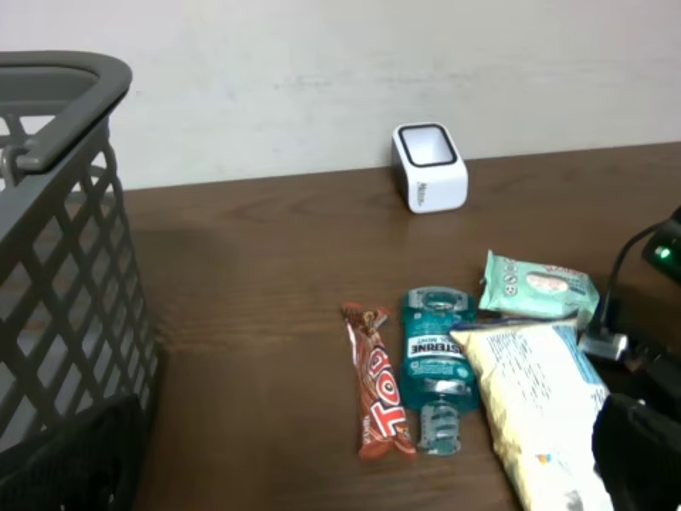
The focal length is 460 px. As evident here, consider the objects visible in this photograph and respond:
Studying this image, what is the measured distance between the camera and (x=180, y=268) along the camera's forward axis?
571 millimetres

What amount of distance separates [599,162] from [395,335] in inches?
21.16

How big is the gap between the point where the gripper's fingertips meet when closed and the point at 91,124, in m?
0.224

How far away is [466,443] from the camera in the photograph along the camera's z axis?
0.385 metres

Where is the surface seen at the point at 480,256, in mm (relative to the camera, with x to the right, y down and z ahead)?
(178, 1, 576)

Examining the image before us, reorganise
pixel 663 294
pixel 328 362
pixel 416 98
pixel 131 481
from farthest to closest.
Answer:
pixel 416 98 → pixel 663 294 → pixel 328 362 → pixel 131 481

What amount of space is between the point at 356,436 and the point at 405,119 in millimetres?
499

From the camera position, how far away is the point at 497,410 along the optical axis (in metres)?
0.375

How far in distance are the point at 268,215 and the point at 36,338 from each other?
44.1cm

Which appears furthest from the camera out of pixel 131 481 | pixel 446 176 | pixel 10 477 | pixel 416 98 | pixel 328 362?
pixel 416 98

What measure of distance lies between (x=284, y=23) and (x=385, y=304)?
39.8 cm

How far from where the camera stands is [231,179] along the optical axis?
2.410ft

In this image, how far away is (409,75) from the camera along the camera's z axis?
0.681m

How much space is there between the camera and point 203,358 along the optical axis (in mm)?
463

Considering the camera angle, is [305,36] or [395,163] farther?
[395,163]

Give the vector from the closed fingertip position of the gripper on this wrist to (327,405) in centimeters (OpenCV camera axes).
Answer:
(-1.6, 10.2, 32.4)

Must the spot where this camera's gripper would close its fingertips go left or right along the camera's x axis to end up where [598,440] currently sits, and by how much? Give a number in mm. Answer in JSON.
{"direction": "right", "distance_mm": 48}

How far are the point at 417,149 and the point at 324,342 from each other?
320mm

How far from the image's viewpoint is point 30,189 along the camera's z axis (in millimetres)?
204

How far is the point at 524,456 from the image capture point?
345 millimetres

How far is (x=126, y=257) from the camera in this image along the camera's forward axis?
13.27 inches

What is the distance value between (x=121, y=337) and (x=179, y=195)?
417 millimetres

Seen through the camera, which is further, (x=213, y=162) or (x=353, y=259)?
(x=213, y=162)

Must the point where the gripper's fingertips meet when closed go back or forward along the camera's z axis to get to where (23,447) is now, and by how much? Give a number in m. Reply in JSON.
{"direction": "back", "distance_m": 0.023}

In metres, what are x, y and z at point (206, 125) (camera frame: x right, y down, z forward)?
(-0.194, -0.189, 0.682)

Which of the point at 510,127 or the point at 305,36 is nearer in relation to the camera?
the point at 305,36

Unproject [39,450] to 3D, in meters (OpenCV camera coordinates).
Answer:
(-0.045, 0.029, 0.071)
